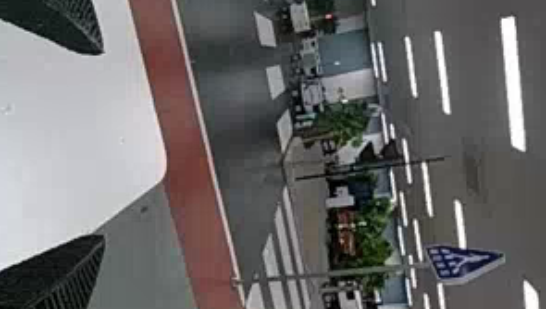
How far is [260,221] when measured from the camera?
469.4 centimetres

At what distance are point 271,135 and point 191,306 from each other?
145.34 inches

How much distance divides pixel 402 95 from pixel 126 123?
9.86 m

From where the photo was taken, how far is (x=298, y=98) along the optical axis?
31.871ft

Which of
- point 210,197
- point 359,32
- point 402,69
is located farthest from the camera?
point 359,32

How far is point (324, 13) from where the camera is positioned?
12.63 m

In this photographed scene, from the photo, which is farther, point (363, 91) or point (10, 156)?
point (363, 91)

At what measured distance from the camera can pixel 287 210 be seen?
6.29 meters

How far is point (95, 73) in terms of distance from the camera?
45.2cm

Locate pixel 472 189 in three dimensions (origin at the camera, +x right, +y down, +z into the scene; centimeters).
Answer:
(274.0, 48.1, 562.7)

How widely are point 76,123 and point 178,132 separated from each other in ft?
8.41

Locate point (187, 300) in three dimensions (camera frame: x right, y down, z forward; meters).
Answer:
(-0.579, 0.988, 2.721)

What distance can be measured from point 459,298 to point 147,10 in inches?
280.57

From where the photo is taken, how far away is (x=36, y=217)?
337 mm

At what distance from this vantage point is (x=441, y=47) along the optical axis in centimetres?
587.4

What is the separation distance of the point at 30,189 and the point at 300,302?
241.49 inches

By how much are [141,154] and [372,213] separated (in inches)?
478.89

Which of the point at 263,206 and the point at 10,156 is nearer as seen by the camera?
the point at 10,156

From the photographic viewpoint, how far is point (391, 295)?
11635 mm

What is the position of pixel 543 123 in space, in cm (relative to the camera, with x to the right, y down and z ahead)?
(224.6, -26.4, 340.3)

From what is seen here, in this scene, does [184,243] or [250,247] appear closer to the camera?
[184,243]

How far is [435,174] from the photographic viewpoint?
7597 millimetres

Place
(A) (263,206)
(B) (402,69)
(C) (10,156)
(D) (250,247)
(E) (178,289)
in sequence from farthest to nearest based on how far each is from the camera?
(B) (402,69) → (A) (263,206) → (D) (250,247) → (E) (178,289) → (C) (10,156)
